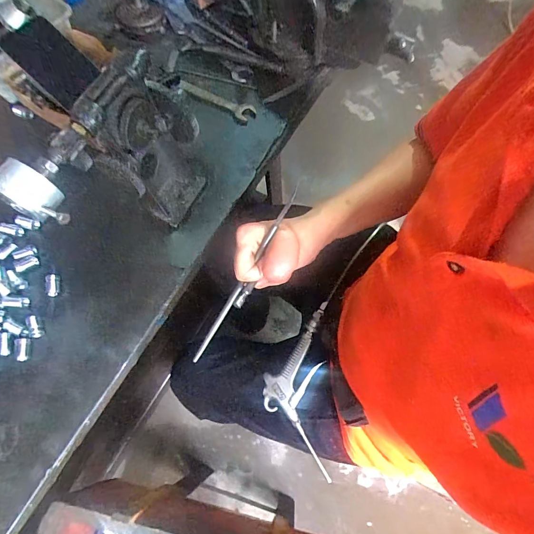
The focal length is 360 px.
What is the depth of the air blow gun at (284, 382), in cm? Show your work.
Edges: (323, 302), (328, 483)
Real span ≈ 27.0 cm
Span in pixels = √((328 - 323)² + (483 - 302)²) = 181 px
Distance from the camera = focal length × real span / span in pixels = 360 × 27.0 / 181 = 53.7 cm
